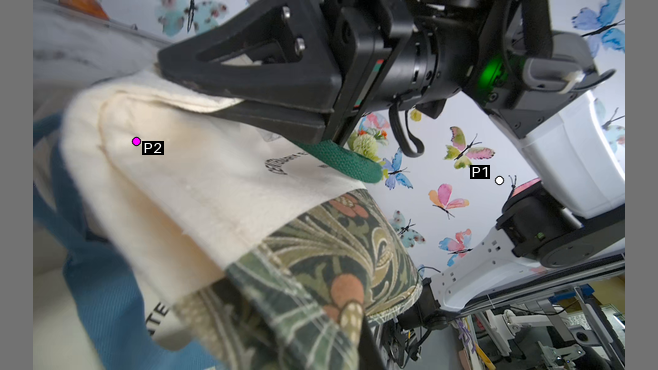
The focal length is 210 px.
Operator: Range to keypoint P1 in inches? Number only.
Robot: 24.9
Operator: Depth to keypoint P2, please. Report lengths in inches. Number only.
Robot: 2.9
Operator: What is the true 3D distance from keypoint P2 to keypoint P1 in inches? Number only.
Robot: 31.8
